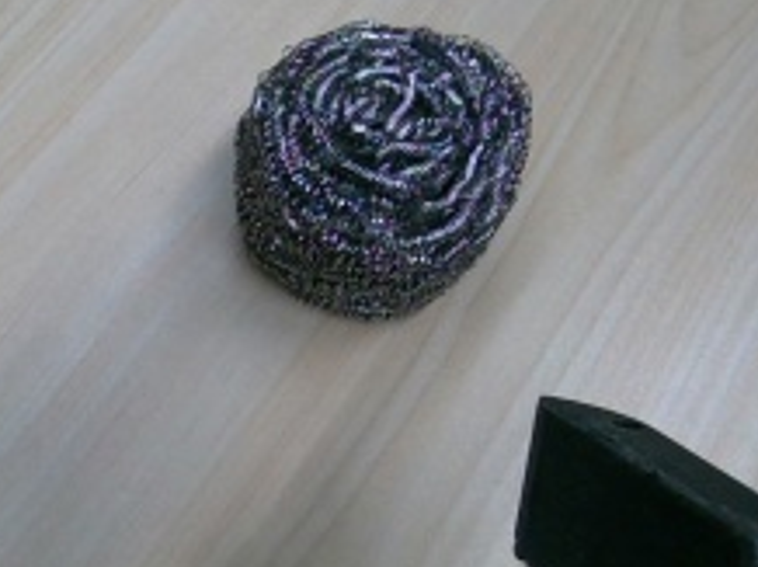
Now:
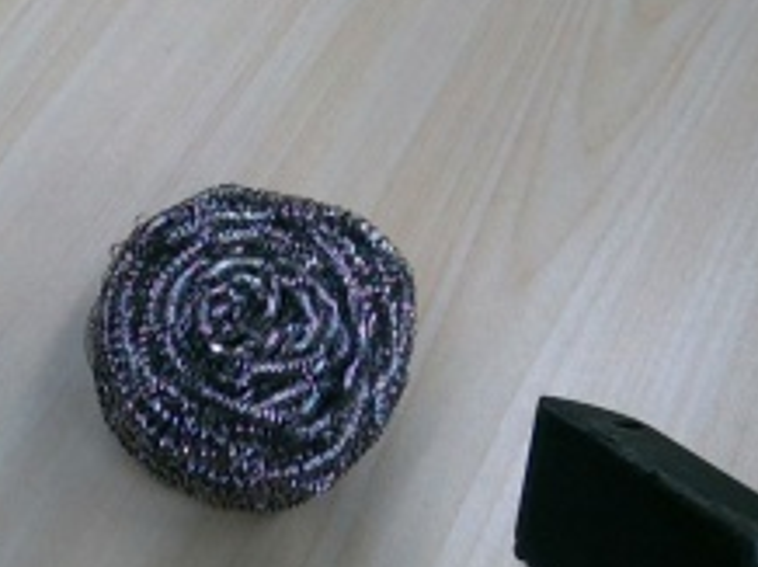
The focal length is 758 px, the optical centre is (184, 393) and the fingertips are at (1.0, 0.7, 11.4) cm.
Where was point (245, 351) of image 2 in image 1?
[383, 134]
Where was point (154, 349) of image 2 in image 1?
[302, 131]
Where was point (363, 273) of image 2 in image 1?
[488, 85]
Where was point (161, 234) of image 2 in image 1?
[311, 51]
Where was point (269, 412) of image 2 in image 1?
[400, 183]
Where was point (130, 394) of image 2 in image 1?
[276, 171]
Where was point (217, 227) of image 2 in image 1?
[361, 45]
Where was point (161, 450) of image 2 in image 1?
[302, 219]
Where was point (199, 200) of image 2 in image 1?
[346, 28]
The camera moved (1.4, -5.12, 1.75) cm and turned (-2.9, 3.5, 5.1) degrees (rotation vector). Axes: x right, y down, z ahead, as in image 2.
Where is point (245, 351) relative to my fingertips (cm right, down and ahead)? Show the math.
Same point in image 1: (383, 134)
Lens distortion: small
Corrected for the turn = (383, 134) rotated by (2.9, -3.5, -5.1) degrees = (312, 79)
Disparity in y = 79 - 351 = -272 px
Pixels from centre = 79 - 393 = -314 px
Depth = (focal length × move down - pixels from centre × move ahead) / disparity = (758 × (-5.12) - (-314) × 1.75) / (-272) = (-3880.96 - (-549.5)) / (-272) = -3331.46 / (-272) = 12.2 cm
Right of the camera = (x - centre x) × depth / focal length = (245 - 184) × 12.2 / 758 = 1.0 cm
Down from the camera = (y - centre y) × depth / focal length = (351 - 393) × 12.2 / 758 = -0.7 cm
Offset = (right, down, depth) - fingertips = (1.0, -0.7, 12.2) - (1.0, 0.7, 11.4) = (0.0, -1.4, 0.8) cm
Between the fingers? maybe
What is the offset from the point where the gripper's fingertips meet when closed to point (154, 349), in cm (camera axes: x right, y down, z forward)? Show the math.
Same point in image 1: (302, 131)
Lens distortion: small
Corrected for the turn = (302, 131) rotated by (2.9, -3.5, -5.1) degrees = (231, 82)
Disparity in y = 82 - 349 = -267 px
Pixels from centre = 82 - 393 = -311 px
Depth = (focal length × move down - pixels from centre × move ahead) / disparity = (758 × (-5.12) - (-311) × 1.75) / (-267) = (-3880.96 - (-544.25)) / (-267) = -3336.71 / (-267) = 12.5 cm
Right of the camera = (x - centre x) × depth / focal length = (154 - 184) × 12.5 / 758 = -0.5 cm
Down from the camera = (y - centre y) × depth / focal length = (349 - 393) × 12.5 / 758 = -0.7 cm
Offset = (right, down, depth) - fingertips = (-0.5, -0.7, 12.5) - (1.0, 0.7, 11.4) = (-1.5, -1.4, 1.1) cm
Between the fingers? no
